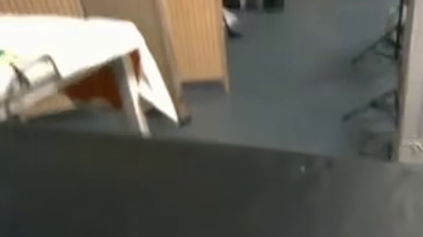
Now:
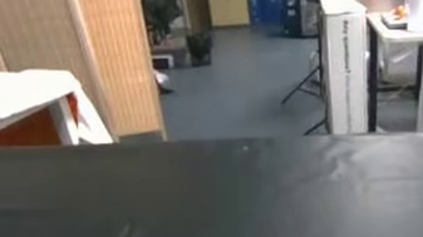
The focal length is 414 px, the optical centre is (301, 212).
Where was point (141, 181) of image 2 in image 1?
[184, 198]
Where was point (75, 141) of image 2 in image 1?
[135, 98]
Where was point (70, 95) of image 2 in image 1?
[134, 52]
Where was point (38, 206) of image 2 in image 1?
[76, 215]
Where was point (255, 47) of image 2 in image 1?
out of view
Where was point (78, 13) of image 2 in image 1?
out of view
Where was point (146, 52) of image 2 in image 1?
out of view
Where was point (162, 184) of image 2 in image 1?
[206, 208]
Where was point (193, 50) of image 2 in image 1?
out of view
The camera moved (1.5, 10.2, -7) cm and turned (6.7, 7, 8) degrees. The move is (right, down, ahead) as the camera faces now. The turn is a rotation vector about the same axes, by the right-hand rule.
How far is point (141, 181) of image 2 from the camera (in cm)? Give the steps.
In image 1: (184, 198)
Lens distortion: small
Corrected for the turn = (184, 198) rotated by (-6.7, -7, -8) degrees = (129, 268)
Disparity in y = 268 - 181 = 87 px
Pixels from centre = 268 - 212 = 56 px
Depth = (focal length * move down - pixels from centre * move ahead) / disparity = (414 * 10.2 - 56 * (-7)) / 87 = (4222.8 - (-392)) / 87 = 4614.8 / 87 = 53.0 cm
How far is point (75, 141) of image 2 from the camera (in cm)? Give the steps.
In image 1: (135, 98)
Lens distortion: small
Corrected for the turn = (135, 98) rotated by (-6.7, -7, -8) degrees = (66, 172)
Disparity in y = 172 - 141 = 31 px
Pixels from centre = 172 - 212 = -40 px
Depth = (focal length * move down - pixels from centre * move ahead) / disparity = (414 * 10.2 - (-40) * (-7)) / 31 = (4222.8 - 280) / 31 = 3942.8 / 31 = 127.2 cm
